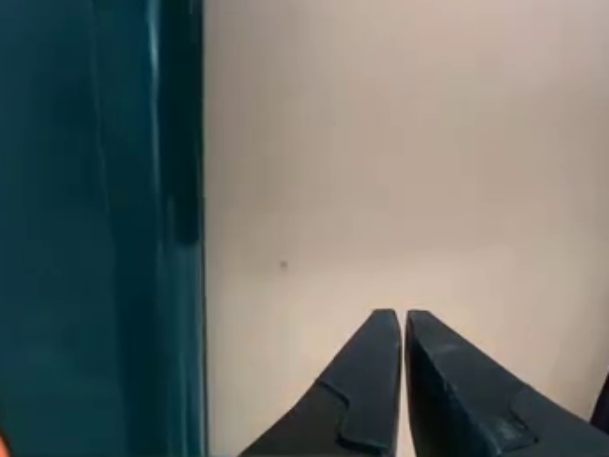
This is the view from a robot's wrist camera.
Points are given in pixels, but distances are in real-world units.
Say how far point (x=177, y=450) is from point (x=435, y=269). Best guess: 9.2 cm.
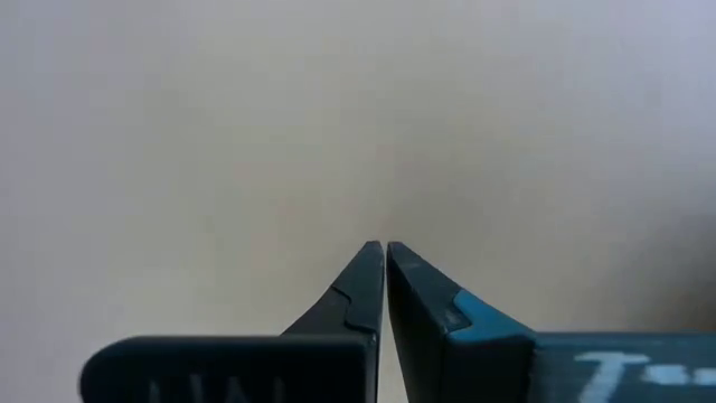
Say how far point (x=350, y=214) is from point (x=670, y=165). Best guess: 8.1 cm.
